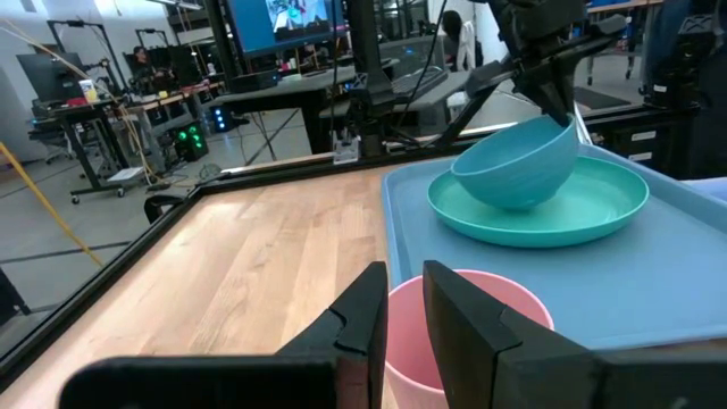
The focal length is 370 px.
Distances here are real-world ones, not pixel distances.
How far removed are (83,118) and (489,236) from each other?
439.2 centimetres

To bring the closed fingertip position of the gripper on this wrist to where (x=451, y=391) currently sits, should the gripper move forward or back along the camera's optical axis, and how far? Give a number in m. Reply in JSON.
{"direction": "back", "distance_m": 0.028}

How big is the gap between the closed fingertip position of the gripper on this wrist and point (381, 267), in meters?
0.011

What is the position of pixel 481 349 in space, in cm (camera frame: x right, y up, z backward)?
(2.0, -2.4, -6.3)

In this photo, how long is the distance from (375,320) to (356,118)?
2.204ft

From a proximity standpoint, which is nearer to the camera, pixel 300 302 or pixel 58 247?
pixel 300 302

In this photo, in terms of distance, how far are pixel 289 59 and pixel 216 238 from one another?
3.524 feet

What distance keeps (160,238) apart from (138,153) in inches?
171.51

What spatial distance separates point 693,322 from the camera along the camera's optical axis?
27.5cm

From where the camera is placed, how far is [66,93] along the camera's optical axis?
3562 millimetres

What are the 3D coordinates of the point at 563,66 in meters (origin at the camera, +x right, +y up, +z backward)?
(0.226, 0.163, -0.418)

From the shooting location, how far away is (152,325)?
0.391 m

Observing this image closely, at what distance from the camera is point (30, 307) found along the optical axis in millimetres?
2263

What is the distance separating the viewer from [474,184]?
0.433 meters

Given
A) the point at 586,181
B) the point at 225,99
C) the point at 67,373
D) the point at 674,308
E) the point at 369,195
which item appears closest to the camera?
the point at 674,308

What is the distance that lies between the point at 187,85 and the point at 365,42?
165.61 inches

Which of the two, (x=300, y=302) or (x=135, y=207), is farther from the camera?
(x=135, y=207)

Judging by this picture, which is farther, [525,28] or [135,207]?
[135,207]

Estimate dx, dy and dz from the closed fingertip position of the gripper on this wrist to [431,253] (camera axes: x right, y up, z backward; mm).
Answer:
(64, -32, -313)

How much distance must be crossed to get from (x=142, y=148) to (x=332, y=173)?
421.9cm

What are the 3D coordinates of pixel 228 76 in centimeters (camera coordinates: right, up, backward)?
(-47.1, 45.3, -125.4)

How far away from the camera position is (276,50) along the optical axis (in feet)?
4.209

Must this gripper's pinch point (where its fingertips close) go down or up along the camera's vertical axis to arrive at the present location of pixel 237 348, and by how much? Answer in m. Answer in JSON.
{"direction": "down", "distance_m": 0.109}

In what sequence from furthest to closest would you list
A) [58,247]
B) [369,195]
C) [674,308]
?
[58,247] > [369,195] > [674,308]

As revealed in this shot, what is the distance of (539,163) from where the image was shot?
1.292ft

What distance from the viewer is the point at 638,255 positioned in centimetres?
35.6

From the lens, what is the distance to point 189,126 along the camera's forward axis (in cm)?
422.8
